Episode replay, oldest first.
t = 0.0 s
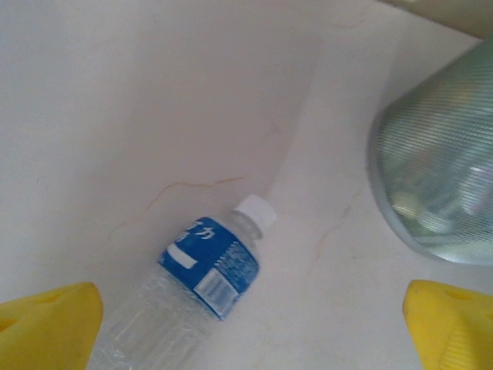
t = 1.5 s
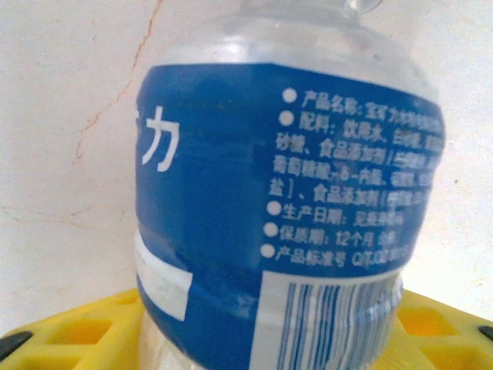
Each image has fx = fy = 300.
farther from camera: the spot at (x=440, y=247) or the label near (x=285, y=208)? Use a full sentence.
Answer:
Given the spot at (x=440, y=247) and the label near (x=285, y=208), the farther one from the lens is the spot at (x=440, y=247).
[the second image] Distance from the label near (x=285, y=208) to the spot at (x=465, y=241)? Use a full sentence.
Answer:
Measured in 3D, the distance from the spot at (x=465, y=241) to the label near (x=285, y=208) is 9.3 cm.
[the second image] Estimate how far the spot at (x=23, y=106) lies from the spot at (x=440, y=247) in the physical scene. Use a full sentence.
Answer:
The real-world distance between the spot at (x=440, y=247) and the spot at (x=23, y=106) is approximately 15.4 cm.
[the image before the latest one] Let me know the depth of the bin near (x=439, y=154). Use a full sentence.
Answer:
By my estimate, the bin near (x=439, y=154) is 26.4 cm from the camera.
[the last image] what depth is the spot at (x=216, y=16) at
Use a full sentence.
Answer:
The photo places the spot at (x=216, y=16) at a depth of 9.5 cm.
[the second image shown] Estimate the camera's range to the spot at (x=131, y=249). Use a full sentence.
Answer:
In camera coordinates, the spot at (x=131, y=249) has a depth of 11.0 cm.
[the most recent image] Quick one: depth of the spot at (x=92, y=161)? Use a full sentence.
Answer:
The estimated depth of the spot at (x=92, y=161) from the camera is 10.5 cm.
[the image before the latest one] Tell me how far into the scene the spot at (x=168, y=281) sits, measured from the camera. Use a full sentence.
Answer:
From the lens, the spot at (x=168, y=281) is about 20.0 cm away.
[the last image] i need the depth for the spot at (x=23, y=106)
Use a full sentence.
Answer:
The camera is separated from the spot at (x=23, y=106) by 10.1 cm.
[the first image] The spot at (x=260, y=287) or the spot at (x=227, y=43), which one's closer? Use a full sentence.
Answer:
From the camera's viewpoint, the closer of the spot at (x=227, y=43) and the spot at (x=260, y=287) is the spot at (x=260, y=287).
